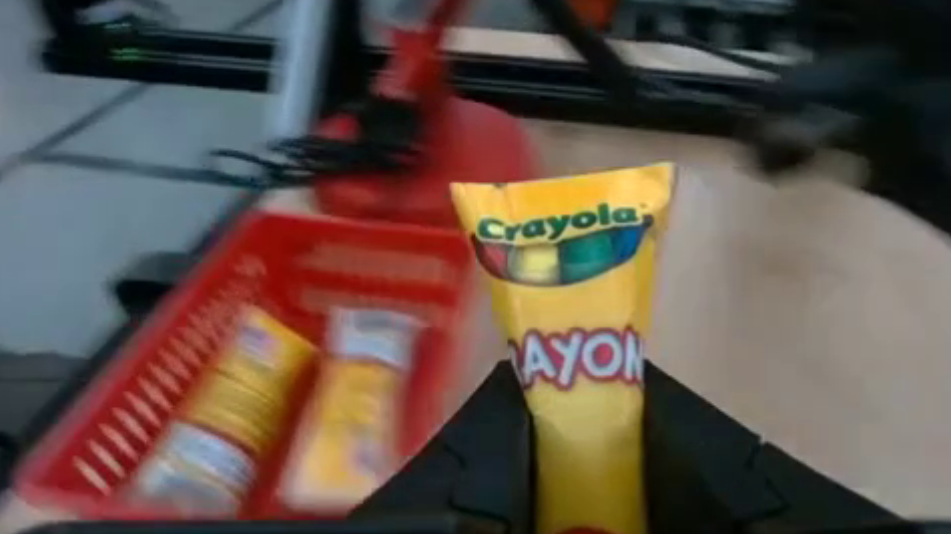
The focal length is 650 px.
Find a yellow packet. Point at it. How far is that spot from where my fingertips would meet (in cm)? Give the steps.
Where the fingertips would meet: pixel (574, 387), depth ~ 10.9 cm
Yellow packet: pixel (197, 472), depth ~ 22.3 cm
Ahead = object depth - fingertip depth = 22.3 - 10.9 = 11.4 cm
Right of the fingertips ~ -11.9 cm
Down from the fingertips ~ 4.9 cm
Straight-line distance = sqrt(ahead**2 + right**2 + down**2) = sqrt(11.4**2 + (-11.9)**2 + 4.9**2) = 17.2 cm
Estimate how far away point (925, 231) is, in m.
0.399
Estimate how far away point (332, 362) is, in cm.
24.9
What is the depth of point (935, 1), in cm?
23.3
